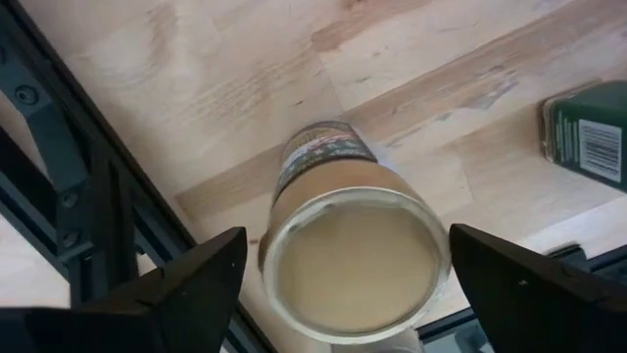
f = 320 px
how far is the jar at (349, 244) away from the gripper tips 0.6 in
